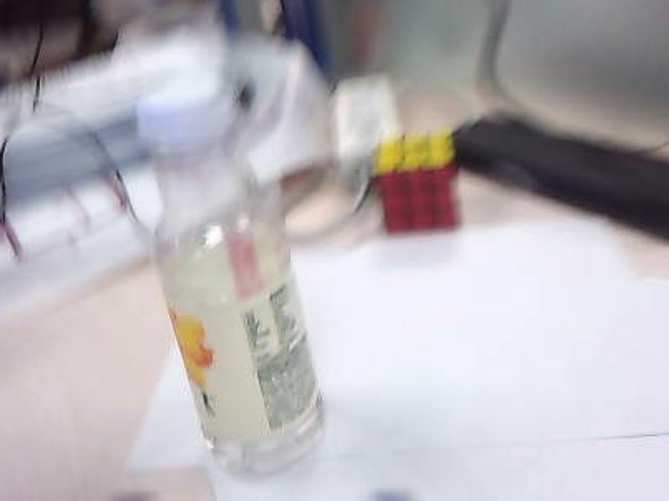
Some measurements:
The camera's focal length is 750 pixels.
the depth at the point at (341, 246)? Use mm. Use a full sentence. The point at (341, 246) sits 572 millimetres from the camera.
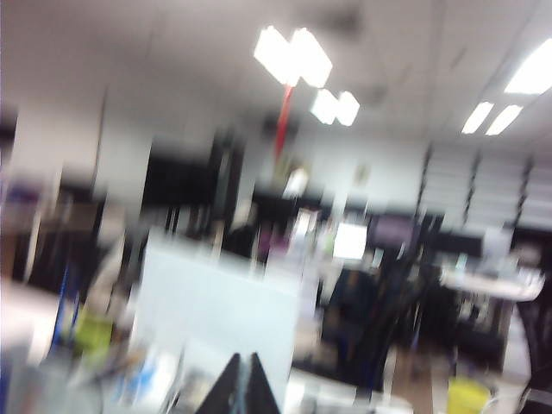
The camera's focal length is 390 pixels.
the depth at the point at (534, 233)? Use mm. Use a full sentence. The point at (534, 233) sits 4566 millimetres from the camera.
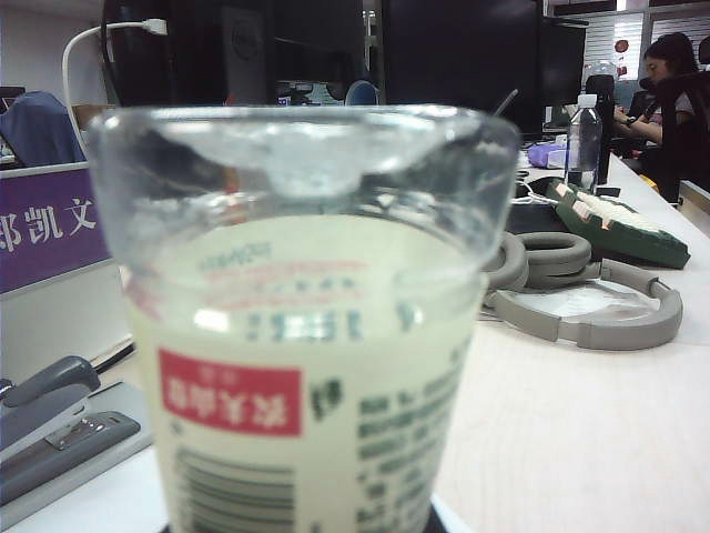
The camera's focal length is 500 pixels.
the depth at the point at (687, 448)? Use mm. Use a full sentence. The point at (687, 448) sits 296 millimetres from the camera.
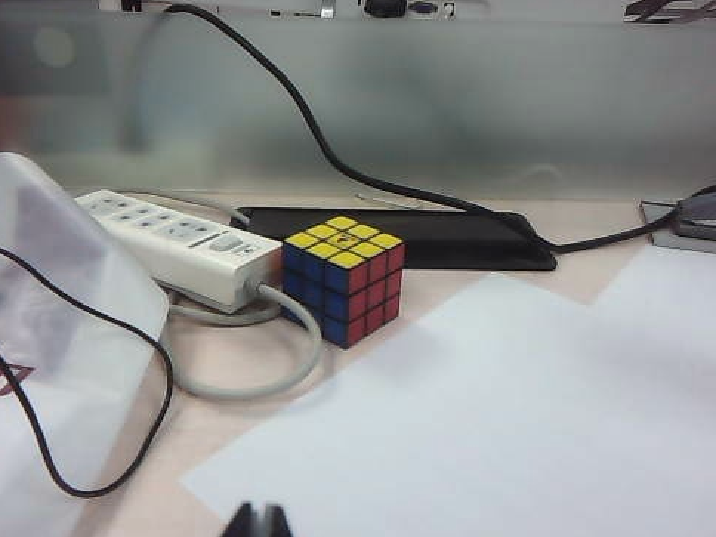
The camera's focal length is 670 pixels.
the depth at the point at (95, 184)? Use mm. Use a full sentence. The point at (95, 184) sits 633 millimetres from the camera.
